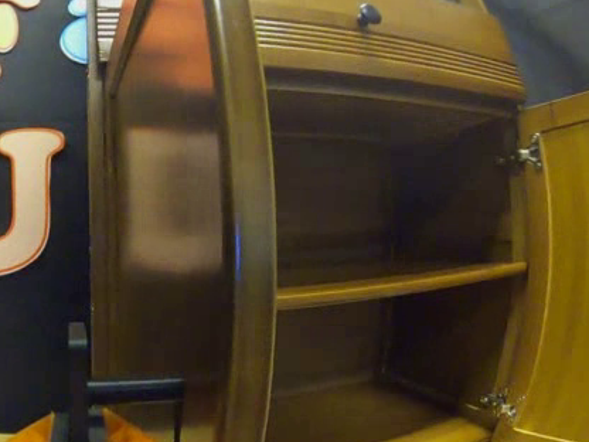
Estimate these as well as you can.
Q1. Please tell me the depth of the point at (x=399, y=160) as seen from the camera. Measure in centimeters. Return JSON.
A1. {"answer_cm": 88.7}

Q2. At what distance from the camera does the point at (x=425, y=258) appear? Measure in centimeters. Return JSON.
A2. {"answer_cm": 82.1}

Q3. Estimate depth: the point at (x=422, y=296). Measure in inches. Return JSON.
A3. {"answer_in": 32.6}

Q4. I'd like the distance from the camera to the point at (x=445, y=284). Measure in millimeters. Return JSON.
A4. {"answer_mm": 520}

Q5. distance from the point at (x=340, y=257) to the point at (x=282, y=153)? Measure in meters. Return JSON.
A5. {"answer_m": 0.247}

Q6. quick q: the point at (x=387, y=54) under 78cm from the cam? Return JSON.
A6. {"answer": true}

